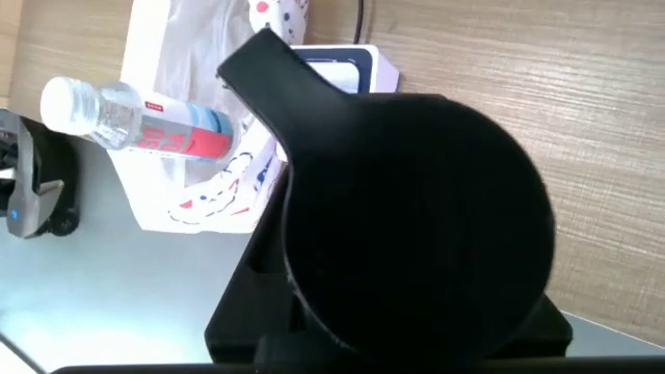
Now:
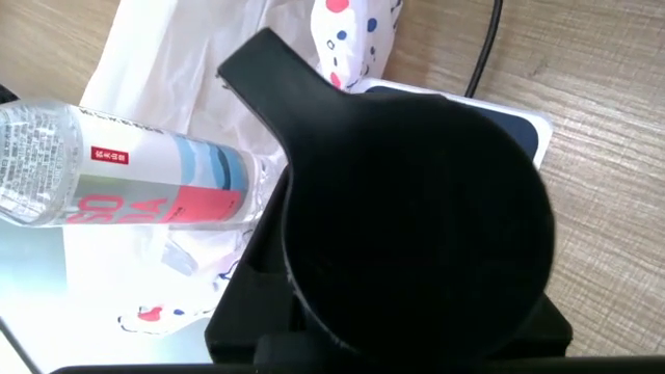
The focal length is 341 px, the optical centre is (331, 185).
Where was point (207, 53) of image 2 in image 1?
[191, 60]
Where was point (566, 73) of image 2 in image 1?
[408, 25]
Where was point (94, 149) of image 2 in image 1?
[146, 102]
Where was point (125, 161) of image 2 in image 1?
[161, 110]
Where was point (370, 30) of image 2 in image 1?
[286, 19]
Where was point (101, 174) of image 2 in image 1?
[152, 115]
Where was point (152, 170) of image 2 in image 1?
[176, 116]
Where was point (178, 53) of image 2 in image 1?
[171, 61]
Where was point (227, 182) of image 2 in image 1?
[218, 127]
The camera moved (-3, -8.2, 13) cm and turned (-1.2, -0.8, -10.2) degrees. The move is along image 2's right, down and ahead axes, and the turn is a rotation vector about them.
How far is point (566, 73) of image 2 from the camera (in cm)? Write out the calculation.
Match in image 1: (408, 25)
Lens distortion: small
Corrected for the turn = (408, 25) rotated by (1.2, 0.8, 10.2) degrees = (442, 32)
Shift in x = 442 − 566 = -124 px
Pixels from centre = 442 − 331 = 111 px
Depth = (focal length × move right − pixels from centre × move ahead) ÷ shift = (341 × (-3) − 111 × 13) ÷ (-124) = (-1023 − 1443) ÷ (-124) = -2466 ÷ (-124) = 19.9 cm
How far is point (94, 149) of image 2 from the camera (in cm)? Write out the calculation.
Match in image 1: (146, 102)
Lens distortion: small
Corrected for the turn = (146, 102) rotated by (1.2, 0.8, 10.2) degrees = (169, 64)
Shift in y = 64 − 149 = -85 px
Pixels from centre = 64 − 185 = -121 px
Depth = (focal length × move down − pixels from centre × move ahead) ÷ shift = (341 × (-8.2) − (-121) × 13) ÷ (-85) = (-2796.2 − (-1573)) ÷ (-85) = -1223.2 ÷ (-85) = 14.4 cm
